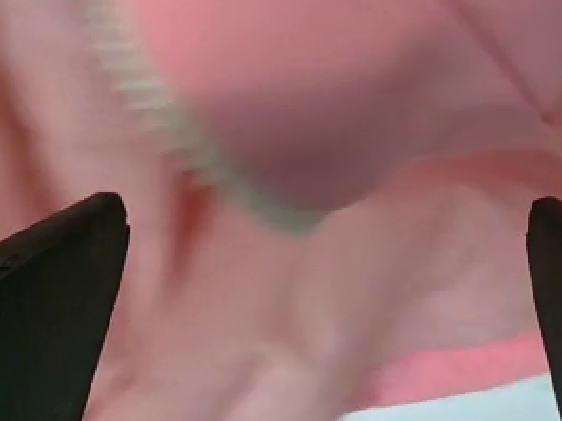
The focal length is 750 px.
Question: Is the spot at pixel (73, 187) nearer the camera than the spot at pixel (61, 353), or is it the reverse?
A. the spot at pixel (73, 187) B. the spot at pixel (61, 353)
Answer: B

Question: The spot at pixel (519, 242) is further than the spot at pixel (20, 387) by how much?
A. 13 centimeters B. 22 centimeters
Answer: A

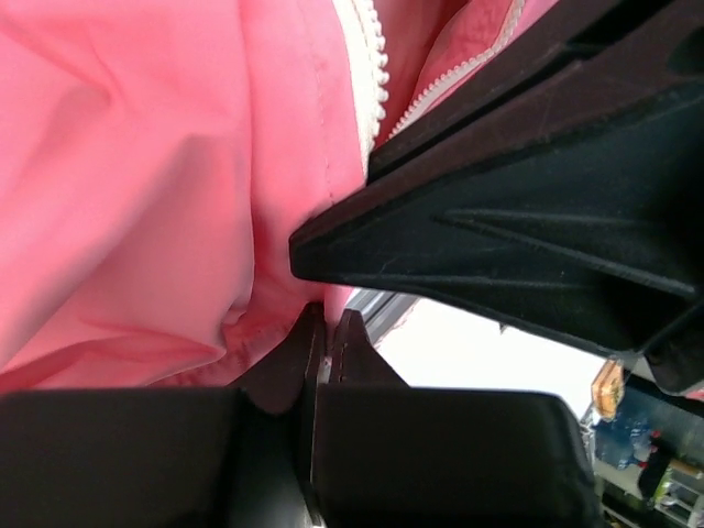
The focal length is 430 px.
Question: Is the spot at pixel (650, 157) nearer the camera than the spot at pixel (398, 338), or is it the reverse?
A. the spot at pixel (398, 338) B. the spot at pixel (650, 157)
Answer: B

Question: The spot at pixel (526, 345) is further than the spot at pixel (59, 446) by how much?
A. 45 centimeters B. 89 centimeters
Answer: A

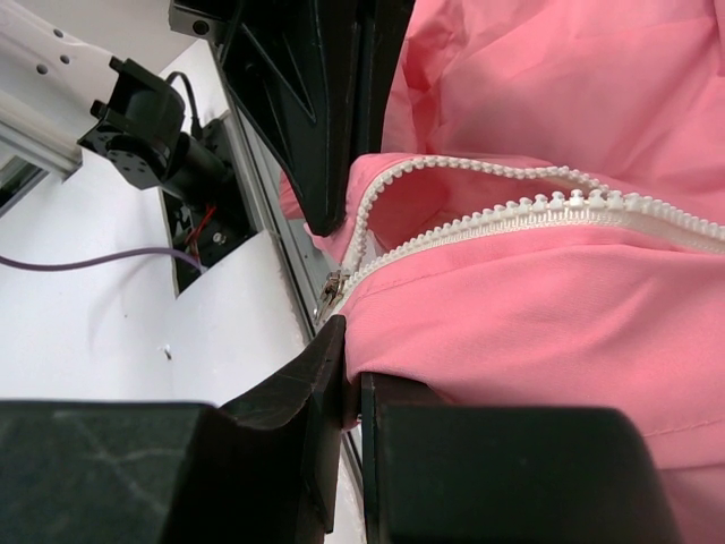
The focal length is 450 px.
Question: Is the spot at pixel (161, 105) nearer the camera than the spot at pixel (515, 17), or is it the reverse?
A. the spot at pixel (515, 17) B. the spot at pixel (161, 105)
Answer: A

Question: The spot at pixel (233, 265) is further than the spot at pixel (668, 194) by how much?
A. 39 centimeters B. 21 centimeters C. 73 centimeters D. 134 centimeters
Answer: B

